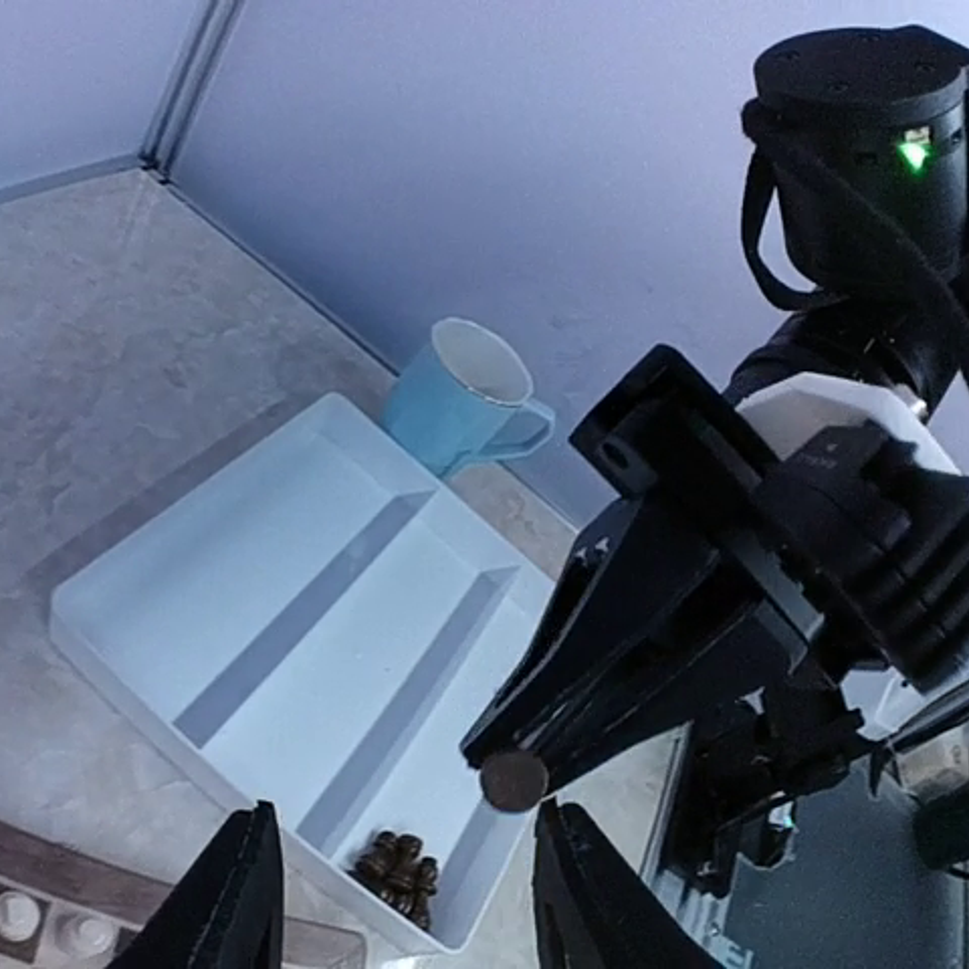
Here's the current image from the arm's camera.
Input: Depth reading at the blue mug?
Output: 18.3 in
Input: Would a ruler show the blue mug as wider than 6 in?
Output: No
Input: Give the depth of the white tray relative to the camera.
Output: 16.4 in
